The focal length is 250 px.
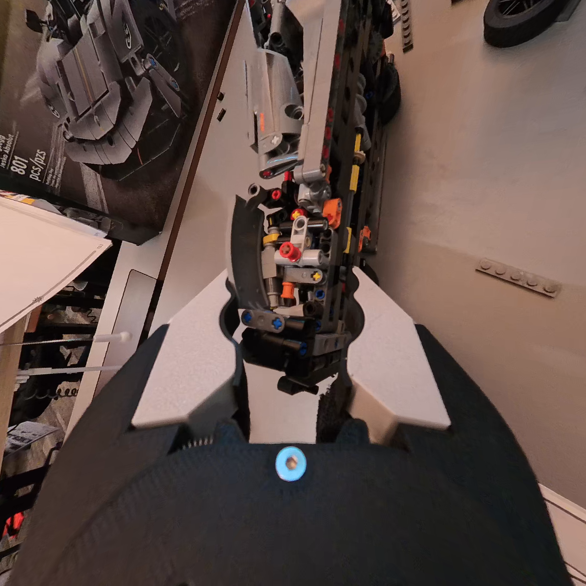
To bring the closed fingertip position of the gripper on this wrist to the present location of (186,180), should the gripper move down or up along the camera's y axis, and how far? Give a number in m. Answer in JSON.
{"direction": "up", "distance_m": 0.157}

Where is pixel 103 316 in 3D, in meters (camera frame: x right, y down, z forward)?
(-0.355, 0.044, 0.459)

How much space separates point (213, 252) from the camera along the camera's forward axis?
31.3 cm

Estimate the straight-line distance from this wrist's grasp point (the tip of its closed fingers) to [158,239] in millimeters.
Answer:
330

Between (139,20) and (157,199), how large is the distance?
0.20 metres

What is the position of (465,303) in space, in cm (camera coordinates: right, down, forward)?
(11.5, 0.7, 16.3)

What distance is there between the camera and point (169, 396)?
0.07 meters

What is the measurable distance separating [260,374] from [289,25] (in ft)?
0.82

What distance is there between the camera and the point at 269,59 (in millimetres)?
119

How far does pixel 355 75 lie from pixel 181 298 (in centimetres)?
30.3

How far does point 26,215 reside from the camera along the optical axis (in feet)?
0.67

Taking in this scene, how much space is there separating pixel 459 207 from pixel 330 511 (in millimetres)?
198

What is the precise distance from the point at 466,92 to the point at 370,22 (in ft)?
0.31

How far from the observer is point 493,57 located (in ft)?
0.58

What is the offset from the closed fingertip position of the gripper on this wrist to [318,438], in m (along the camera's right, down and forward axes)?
(0.020, 0.130, 0.043)

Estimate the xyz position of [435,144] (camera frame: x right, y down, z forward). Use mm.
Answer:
(110, -114, 189)

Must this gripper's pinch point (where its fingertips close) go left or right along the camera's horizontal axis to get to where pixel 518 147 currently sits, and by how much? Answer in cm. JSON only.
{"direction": "right", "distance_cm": 14.7}

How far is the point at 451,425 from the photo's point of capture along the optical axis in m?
0.06

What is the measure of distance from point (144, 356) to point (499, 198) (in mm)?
218

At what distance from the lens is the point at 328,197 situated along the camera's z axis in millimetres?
116

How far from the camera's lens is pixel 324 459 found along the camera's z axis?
5.0 centimetres

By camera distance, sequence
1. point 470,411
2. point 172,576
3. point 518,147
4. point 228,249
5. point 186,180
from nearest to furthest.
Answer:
point 172,576
point 470,411
point 228,249
point 518,147
point 186,180

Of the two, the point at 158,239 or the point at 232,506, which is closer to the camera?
the point at 232,506

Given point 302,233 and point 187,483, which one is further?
point 302,233

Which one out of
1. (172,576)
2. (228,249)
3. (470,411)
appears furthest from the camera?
(228,249)

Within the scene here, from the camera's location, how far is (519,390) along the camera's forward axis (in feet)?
0.47

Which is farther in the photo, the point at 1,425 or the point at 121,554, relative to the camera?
the point at 1,425
